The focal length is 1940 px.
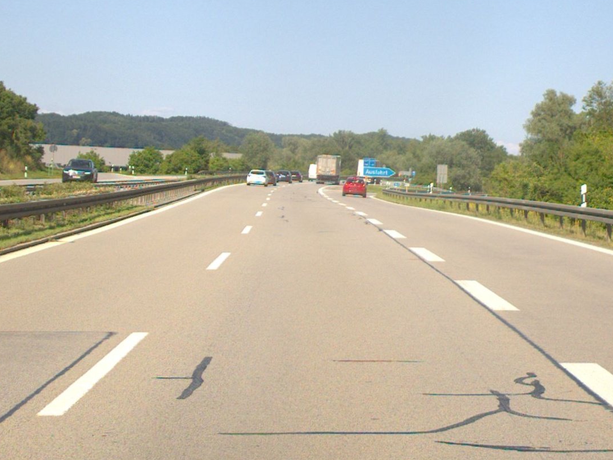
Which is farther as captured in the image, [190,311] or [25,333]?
[190,311]

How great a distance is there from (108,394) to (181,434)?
2.08 m

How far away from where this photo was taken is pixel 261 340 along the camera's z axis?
1755 centimetres

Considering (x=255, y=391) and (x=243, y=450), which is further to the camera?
(x=255, y=391)

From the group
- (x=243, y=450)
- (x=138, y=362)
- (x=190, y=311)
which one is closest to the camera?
(x=243, y=450)

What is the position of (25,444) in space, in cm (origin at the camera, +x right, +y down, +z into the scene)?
(-157, 118, 1088)

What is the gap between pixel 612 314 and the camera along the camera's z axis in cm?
2082

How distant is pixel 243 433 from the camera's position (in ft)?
37.4

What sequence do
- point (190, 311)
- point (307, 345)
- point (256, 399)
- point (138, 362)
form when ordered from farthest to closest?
point (190, 311), point (307, 345), point (138, 362), point (256, 399)

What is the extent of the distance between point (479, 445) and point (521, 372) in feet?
13.1

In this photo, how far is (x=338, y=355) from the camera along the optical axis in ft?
52.8

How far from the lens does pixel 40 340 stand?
17.2 metres

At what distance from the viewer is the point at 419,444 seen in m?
10.9

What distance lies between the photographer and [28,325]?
62.0ft

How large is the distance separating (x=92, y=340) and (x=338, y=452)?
7082 mm

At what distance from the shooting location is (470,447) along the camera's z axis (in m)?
10.9

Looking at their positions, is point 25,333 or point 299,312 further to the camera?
point 299,312

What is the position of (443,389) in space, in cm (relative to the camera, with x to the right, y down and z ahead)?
(96, 112, 1368)

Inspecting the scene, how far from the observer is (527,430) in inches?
455

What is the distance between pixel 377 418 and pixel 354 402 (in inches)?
34.6

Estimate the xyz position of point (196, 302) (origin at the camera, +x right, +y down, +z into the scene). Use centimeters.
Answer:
(-125, 82, 2212)

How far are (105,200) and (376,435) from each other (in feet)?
137

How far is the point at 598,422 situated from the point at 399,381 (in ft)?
8.03
